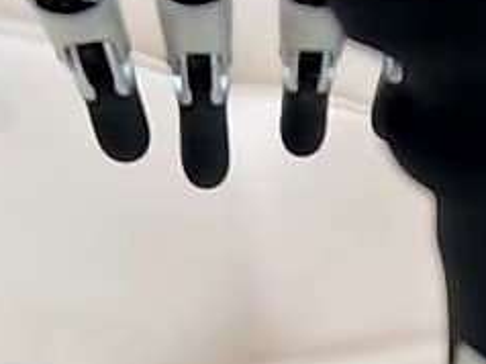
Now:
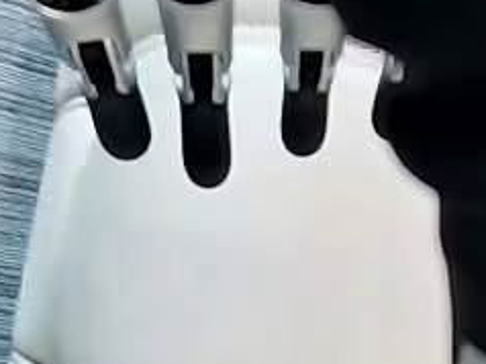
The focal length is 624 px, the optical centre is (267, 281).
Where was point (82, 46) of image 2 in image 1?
on the gripper
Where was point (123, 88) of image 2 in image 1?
on the gripper
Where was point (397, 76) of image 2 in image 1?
on the gripper
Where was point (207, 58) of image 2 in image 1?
on the gripper
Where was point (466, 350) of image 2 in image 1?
on the gripper
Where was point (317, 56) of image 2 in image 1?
on the gripper
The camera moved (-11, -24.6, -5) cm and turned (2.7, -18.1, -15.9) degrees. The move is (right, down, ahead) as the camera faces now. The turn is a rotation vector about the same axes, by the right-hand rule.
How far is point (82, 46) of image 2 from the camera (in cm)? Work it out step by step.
Same point in image 1: it moves with the camera, so can't triangulate
Estimated depth ~ 13.2 cm
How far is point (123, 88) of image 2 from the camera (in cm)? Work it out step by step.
Same point in image 1: it moves with the camera, so can't triangulate
Estimated depth ~ 14.6 cm
